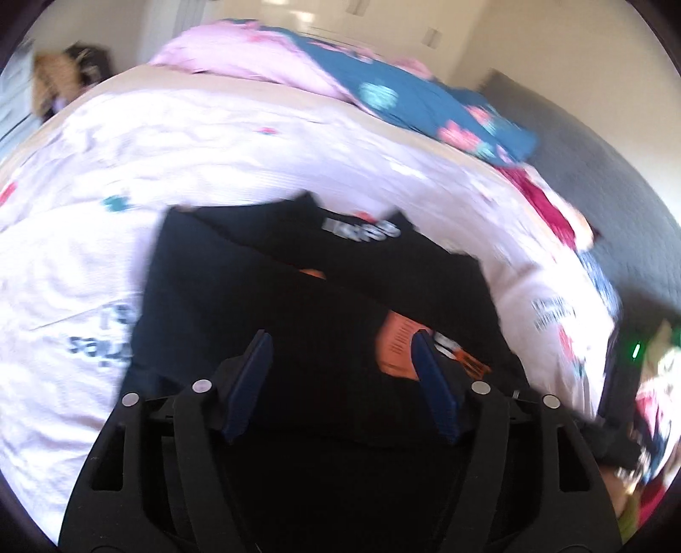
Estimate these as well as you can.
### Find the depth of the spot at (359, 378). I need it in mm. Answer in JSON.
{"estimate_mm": 189}

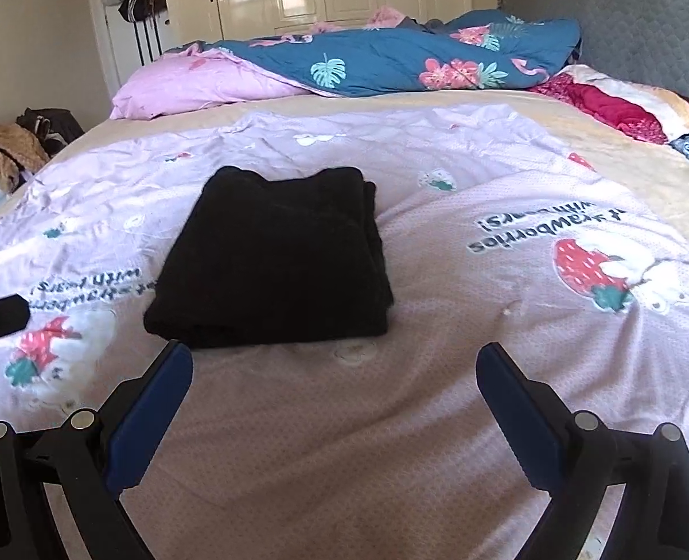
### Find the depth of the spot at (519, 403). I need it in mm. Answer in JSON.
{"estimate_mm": 79}

